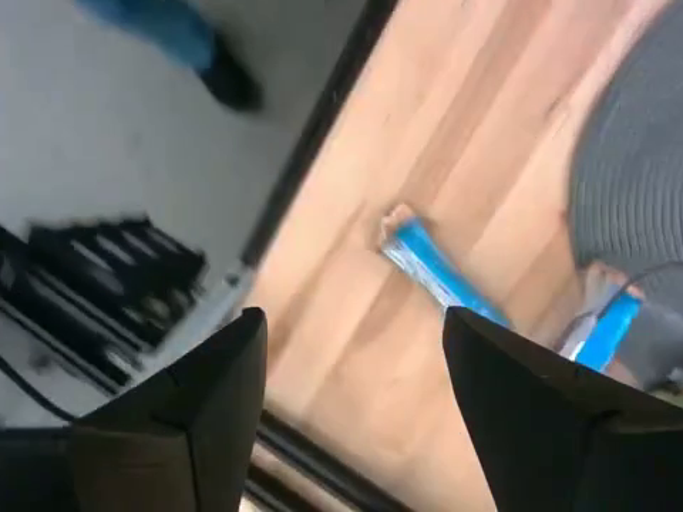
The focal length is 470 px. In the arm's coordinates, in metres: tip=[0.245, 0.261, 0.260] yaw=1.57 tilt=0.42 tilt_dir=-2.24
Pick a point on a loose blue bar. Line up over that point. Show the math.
Loose blue bar: at (438, 278)
Where the gripper would land: (449, 241)
Error right in the image ≈ -0.006 m
Error up in the image ≈ -0.026 m
Image right, in the arm's axes = (cos(yaw), sin(yaw)) = (cos(1.57), sin(1.57)) = (0.001, 1.000)
Image up, in the arm's axes = (-sin(yaw), cos(yaw)) = (-1.000, 0.001)
Move = error right * image right + error up * image up = -0.006 * (0.001, 1.000) + (-0.026) * (-1.000, 0.001) = (0.026, -0.006) m
Target = tip + move = (0.245, 0.261) + (0.026, -0.006) = (0.271, 0.255) m
Length of the move = sqrt(0.026^2 + (-0.006)^2) = 0.027 m
Lined up before moving (within 0.02 m)? 0.027 >= 0.02, so no
